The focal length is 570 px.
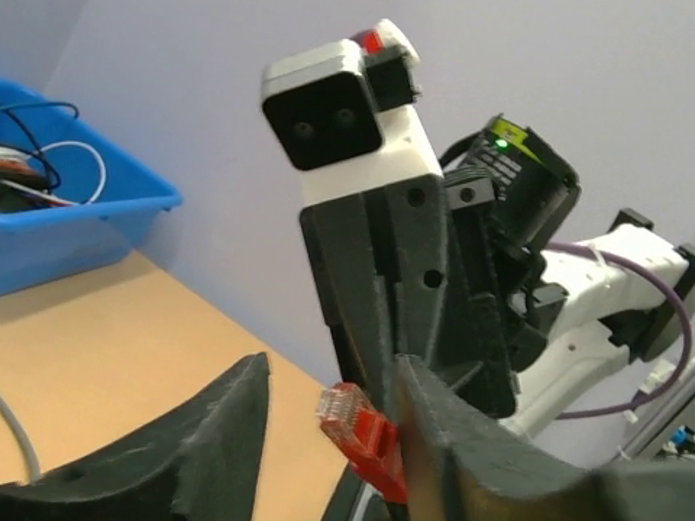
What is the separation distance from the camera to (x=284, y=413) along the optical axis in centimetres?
71.6

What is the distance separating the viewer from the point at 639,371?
2.489 ft

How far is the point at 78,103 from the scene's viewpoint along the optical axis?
889 mm

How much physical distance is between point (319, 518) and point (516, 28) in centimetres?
65.4

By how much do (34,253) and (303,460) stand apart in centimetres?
36.9

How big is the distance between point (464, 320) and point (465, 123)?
61.6 centimetres

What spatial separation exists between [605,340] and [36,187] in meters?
0.688

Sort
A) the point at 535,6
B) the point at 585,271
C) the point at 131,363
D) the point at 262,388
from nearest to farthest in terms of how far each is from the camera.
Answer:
the point at 262,388 < the point at 585,271 < the point at 131,363 < the point at 535,6

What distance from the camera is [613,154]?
2.475 ft

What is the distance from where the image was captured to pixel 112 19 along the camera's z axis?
86.1cm

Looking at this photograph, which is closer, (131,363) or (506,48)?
(131,363)

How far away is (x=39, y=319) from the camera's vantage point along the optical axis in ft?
1.967

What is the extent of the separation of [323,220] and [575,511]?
0.614ft

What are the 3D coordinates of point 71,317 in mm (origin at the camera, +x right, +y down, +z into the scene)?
(-311, 65, 635)

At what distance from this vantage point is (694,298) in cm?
48.6

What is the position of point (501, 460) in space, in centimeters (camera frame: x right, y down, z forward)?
(2.1, 2.7, 7.5)

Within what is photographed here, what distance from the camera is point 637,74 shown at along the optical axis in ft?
2.422

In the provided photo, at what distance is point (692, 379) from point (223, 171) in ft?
2.305

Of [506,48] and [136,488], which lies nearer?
[136,488]

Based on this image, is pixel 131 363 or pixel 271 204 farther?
pixel 271 204

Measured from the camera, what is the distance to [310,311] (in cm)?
84.8

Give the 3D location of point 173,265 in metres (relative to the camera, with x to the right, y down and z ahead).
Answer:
(-0.271, 0.009, 0.884)

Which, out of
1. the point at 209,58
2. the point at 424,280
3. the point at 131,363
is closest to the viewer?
the point at 424,280
